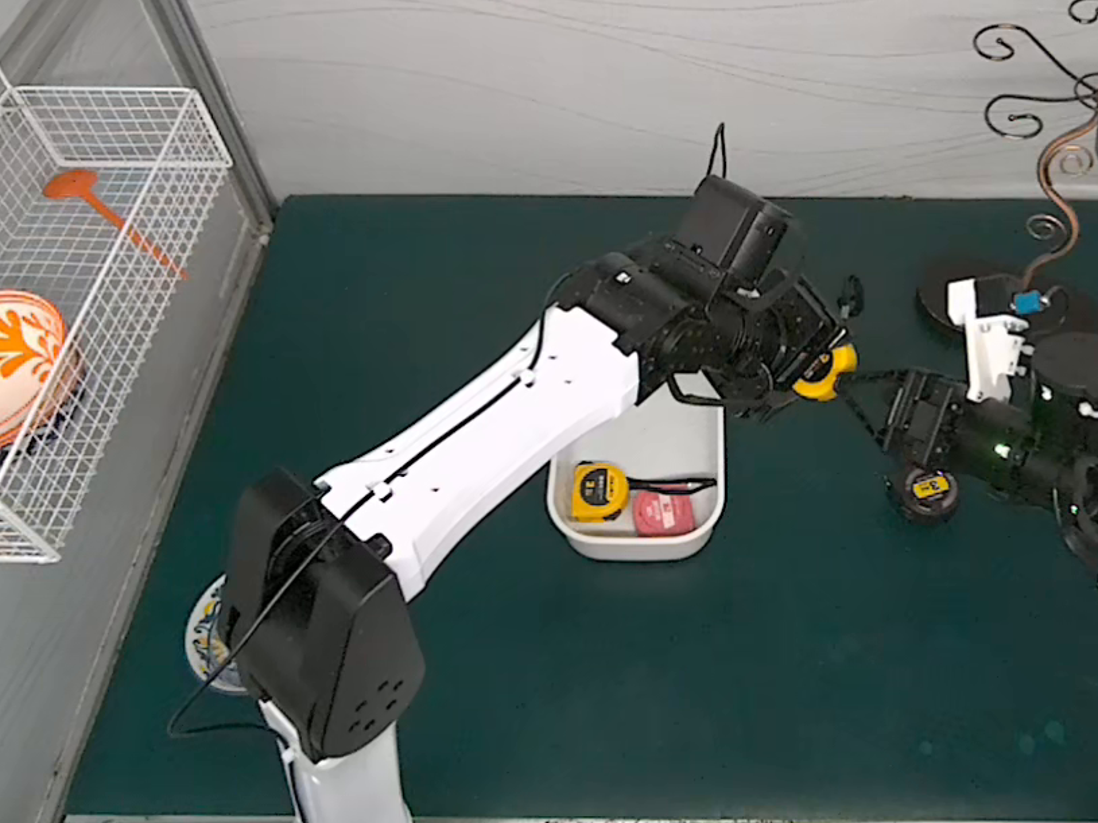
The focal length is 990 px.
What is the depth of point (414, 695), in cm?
50.3
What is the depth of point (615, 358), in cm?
55.4
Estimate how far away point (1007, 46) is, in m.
0.918
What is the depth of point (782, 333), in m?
0.712
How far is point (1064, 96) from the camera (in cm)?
88.9
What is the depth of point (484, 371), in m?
0.539
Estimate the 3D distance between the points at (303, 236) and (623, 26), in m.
0.469
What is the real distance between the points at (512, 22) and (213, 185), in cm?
39.5
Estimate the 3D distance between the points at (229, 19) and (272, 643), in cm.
79.2
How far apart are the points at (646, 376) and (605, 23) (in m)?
0.627
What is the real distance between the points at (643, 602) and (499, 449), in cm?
46.2
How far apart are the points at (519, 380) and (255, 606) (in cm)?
16.8
